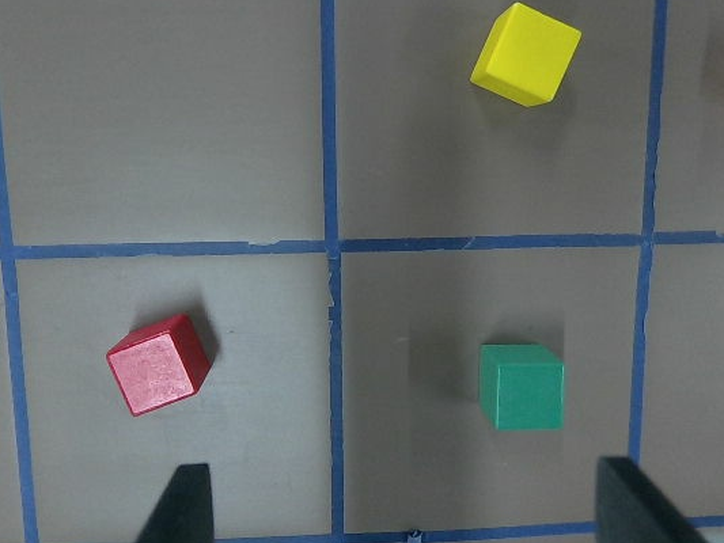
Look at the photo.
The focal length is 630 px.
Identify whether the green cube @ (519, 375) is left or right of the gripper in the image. right
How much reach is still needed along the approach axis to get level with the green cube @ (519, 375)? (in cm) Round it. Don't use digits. twenty-six centimetres
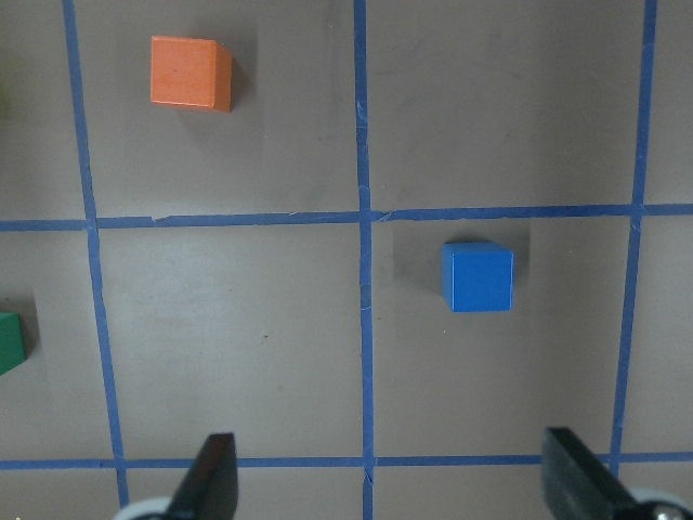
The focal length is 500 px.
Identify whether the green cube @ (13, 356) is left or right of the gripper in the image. left
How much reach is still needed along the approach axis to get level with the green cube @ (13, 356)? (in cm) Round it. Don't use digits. thirty centimetres
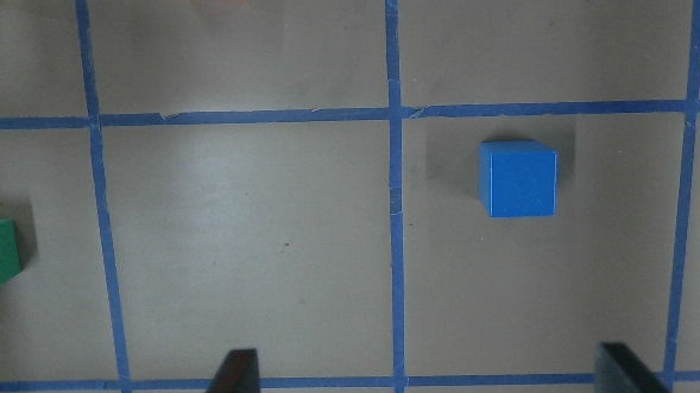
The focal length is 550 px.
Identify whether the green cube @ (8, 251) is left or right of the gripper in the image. left
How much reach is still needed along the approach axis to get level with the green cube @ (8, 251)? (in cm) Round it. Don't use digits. thirty centimetres
